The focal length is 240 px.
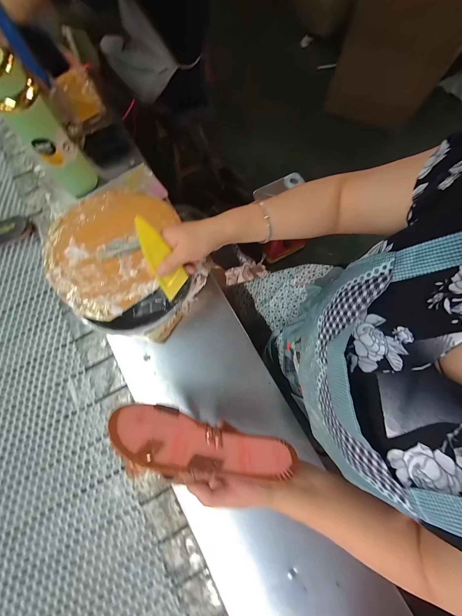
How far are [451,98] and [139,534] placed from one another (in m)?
2.95

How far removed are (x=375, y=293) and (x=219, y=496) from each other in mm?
283

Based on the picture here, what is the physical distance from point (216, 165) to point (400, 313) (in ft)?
4.86

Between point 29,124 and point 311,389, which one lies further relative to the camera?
point 29,124

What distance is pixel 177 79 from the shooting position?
0.87 m

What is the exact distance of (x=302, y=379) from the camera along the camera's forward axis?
35.4cm

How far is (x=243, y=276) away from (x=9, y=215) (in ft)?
2.74

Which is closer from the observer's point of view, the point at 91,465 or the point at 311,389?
the point at 311,389

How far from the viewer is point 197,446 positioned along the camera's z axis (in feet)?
1.03

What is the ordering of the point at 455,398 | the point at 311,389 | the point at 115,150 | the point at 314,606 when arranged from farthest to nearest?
the point at 115,150, the point at 314,606, the point at 311,389, the point at 455,398

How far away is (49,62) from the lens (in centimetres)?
54.8

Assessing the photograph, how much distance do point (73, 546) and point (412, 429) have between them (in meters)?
0.56

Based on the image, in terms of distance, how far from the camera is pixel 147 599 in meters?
0.40

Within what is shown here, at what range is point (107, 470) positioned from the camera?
452 millimetres

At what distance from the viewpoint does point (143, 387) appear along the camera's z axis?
0.46 meters

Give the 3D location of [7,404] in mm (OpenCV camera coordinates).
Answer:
(-436, 188, 481)

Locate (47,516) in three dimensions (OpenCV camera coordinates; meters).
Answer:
(-0.320, 0.364, 0.433)

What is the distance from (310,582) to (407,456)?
36.1cm

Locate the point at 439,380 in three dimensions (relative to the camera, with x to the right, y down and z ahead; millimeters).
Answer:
(162, 56, 187)

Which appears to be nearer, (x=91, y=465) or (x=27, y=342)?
(x=91, y=465)

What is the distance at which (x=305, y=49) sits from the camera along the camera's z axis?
5.706 ft

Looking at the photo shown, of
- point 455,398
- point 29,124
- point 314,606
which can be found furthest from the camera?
point 29,124

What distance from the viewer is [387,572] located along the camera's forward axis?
11.45 inches
